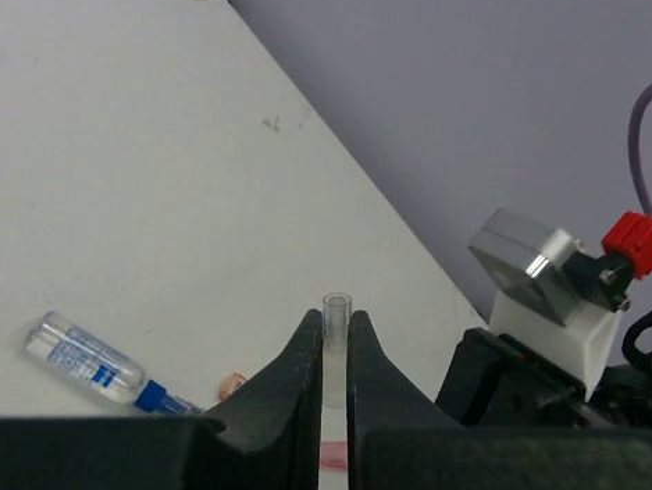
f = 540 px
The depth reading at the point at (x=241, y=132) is 68.1 cm.
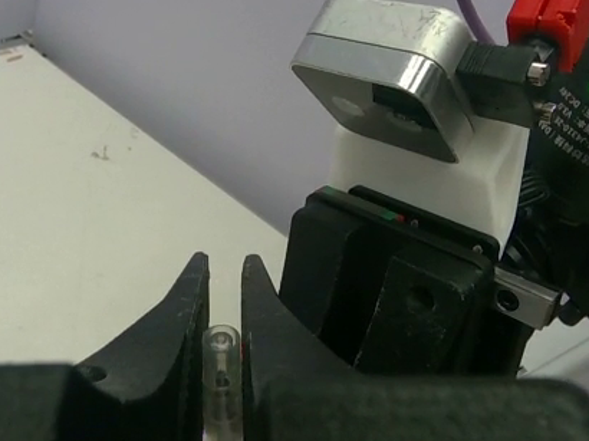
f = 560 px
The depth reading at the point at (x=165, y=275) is 64.4 cm.
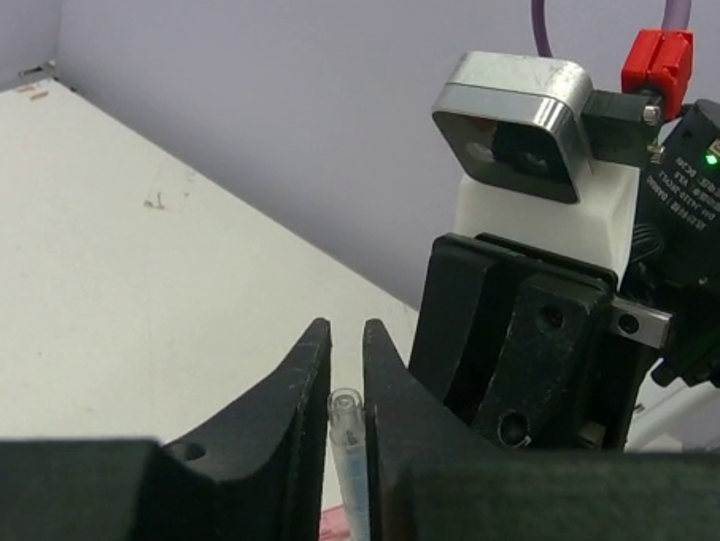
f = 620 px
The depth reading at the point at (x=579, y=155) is 16.9 cm.
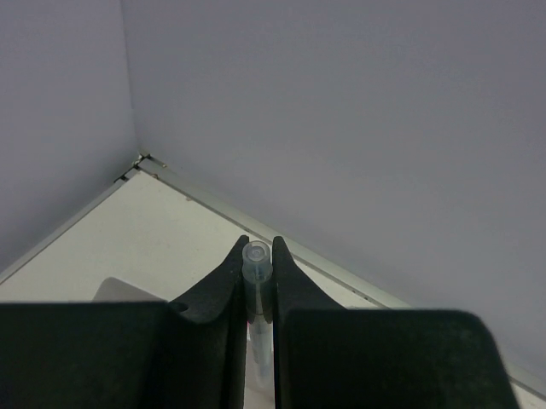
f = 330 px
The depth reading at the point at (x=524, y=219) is 31.8 cm.
